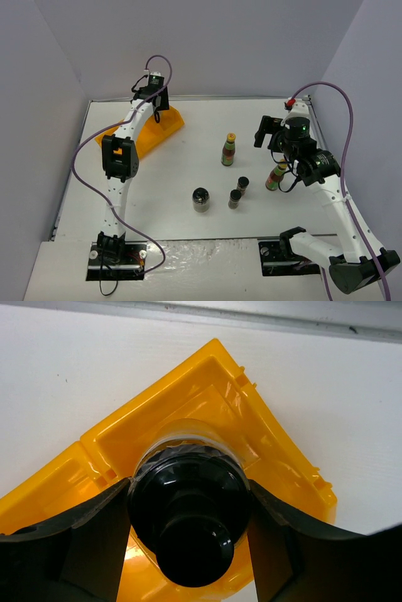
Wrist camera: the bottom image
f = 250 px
[INFO] width (the wide black-lidded jar at pixel (187, 501)) (cm): 5.4
[INFO] camera-to-wide black-lidded jar at pixel (187, 501) distance (cm): 9.6
